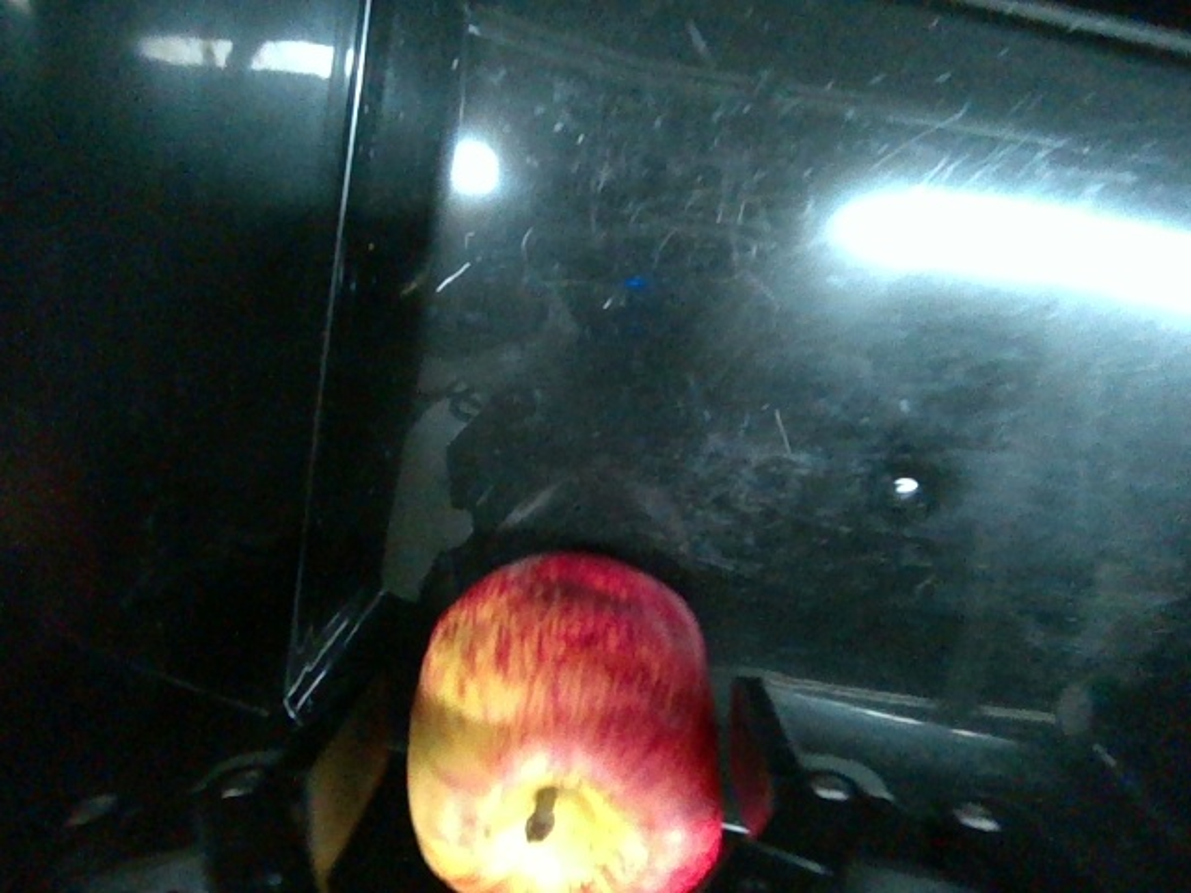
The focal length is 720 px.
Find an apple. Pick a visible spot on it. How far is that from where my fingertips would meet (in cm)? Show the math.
Where the fingertips would meet: pixel (556, 727), depth ≈ 16.4 cm
Apple: pixel (562, 722), depth ≈ 12.8 cm
Forward = object depth - fingertip depth = 12.8 - 16.4 = -3.6 cm
Right of the fingertips ≈ 0.3 cm
Down from the fingertips ≈ -1.4 cm
Distance = √(forward² + right² + down²) = √((-3.6)² + 0.3² + (-1.4)²) = 3.9 cm
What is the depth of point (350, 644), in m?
0.203
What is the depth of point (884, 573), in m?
0.186
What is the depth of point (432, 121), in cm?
16.5
